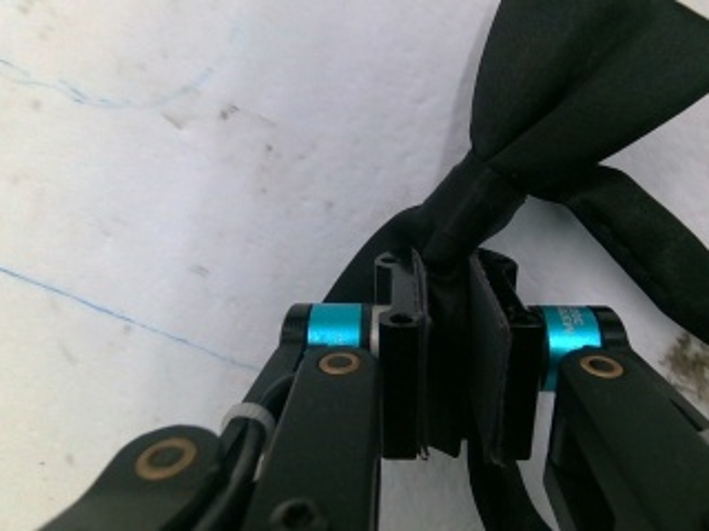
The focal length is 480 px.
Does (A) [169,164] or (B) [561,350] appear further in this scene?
(A) [169,164]

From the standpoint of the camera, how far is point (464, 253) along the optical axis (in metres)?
0.086

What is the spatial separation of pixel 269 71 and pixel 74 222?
0.066 meters

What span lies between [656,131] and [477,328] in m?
0.063

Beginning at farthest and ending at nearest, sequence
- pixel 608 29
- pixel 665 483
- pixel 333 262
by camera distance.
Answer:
pixel 333 262, pixel 608 29, pixel 665 483

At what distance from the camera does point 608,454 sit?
0.052 meters

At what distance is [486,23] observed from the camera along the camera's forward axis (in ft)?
0.348

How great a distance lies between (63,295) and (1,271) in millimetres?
20

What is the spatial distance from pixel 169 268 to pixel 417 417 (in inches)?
3.20

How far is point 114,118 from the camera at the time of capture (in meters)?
0.129

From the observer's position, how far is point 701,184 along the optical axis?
3.82 inches

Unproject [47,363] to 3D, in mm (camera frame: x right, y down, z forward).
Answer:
(-83, 27, 137)

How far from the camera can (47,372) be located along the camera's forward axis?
13.7cm

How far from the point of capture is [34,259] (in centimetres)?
13.7

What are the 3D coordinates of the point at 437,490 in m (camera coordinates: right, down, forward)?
(0.020, 0.054, 0.114)

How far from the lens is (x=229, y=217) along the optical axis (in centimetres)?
12.3

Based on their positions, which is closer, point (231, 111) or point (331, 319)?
point (331, 319)

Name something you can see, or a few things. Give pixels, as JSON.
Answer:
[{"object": "black bow tie", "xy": [590, 100]}]
